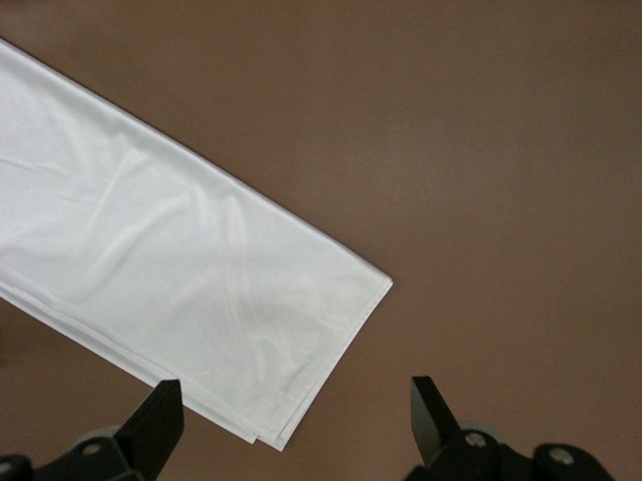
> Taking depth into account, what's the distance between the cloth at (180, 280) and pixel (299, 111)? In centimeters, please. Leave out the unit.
32.1
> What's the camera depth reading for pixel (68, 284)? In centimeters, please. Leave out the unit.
61.3
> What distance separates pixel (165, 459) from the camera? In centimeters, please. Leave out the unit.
13.0
